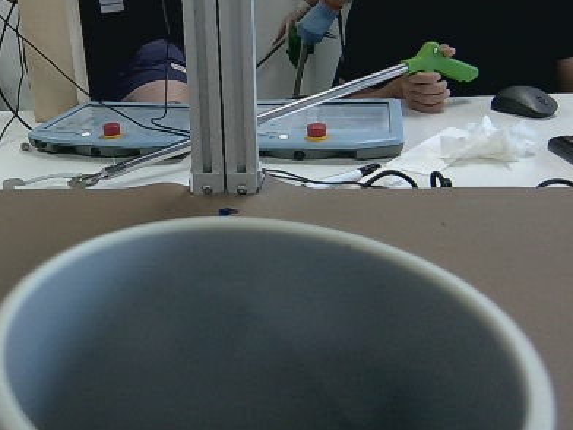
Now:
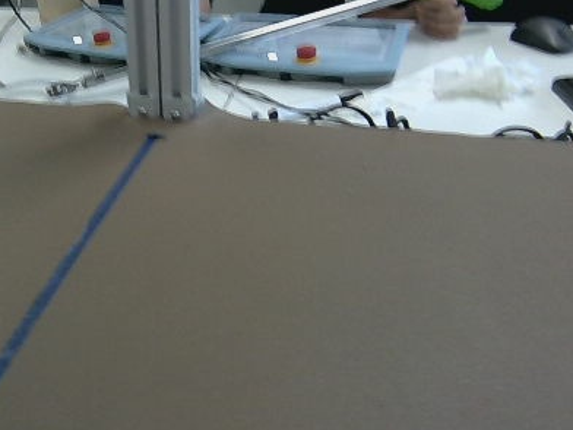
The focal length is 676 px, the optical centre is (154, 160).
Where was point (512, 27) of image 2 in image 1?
[489, 97]
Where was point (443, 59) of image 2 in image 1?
[440, 129]
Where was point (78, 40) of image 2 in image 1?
[86, 134]
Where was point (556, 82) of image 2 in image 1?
[551, 142]
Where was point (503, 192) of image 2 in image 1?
out of view
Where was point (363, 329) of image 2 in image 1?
hidden
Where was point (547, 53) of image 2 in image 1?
[530, 118]
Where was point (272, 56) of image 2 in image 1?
[283, 136]
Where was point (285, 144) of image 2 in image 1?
[357, 207]
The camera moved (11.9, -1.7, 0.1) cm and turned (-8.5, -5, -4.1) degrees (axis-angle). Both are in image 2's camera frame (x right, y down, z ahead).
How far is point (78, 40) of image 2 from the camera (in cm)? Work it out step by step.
Match in image 1: (86, 134)
Lens distortion: small
Corrected for the turn = (86, 134) rotated by (8.5, 5, 4.1) degrees = (150, 30)
Parallax in x = 150 - 78 = 72 px
Pixels from centre = 150 - 154 = -4 px
Depth = (focal length * move right - pixels from centre * move ahead) / parallax = (676 * 11.9 - (-4) * 0.1) / 72 = (8044.4 - (-0.4)) / 72 = 8044.8 / 72 = 111.7 cm
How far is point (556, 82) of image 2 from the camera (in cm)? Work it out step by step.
Match in image 1: (551, 142)
Lens distortion: small
Corrected for the turn = (551, 142) rotated by (8.5, 5, 4.1) degrees = (645, 69)
Parallax in x = 645 - 556 = 89 px
Pixels from centre = 645 - 154 = 491 px
Depth = (focal length * move right - pixels from centre * move ahead) / parallax = (676 * 11.9 - 491 * 0.1) / 89 = (8044.4 - 49.1) / 89 = 7995.3 / 89 = 89.8 cm
